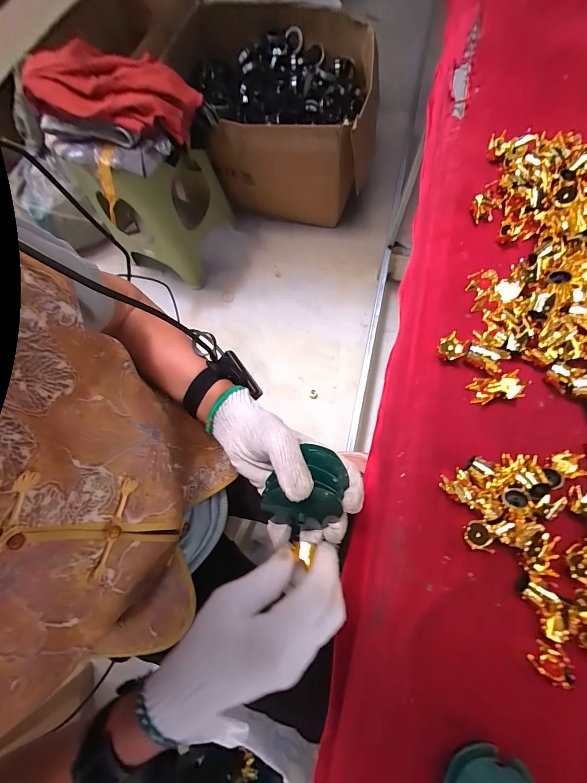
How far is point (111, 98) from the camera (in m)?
0.705
